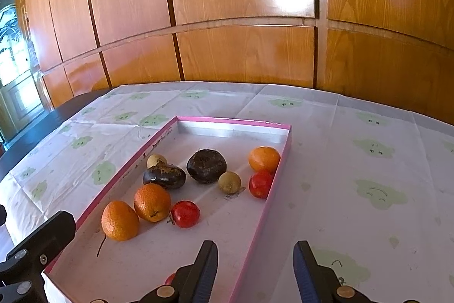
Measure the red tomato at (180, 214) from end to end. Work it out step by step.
Physical size ≈ 2.9 cm
Opposite edges: (170, 214), (199, 214)
Size in the image = 199 - 170 = 29 px
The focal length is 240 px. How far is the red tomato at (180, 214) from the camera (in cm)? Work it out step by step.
Distance = focal length × physical size / size in the image = 240 × 2.9 / 29 = 24.0 cm
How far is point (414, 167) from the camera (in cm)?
29.5
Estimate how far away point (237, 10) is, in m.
0.439
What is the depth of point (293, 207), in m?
0.252
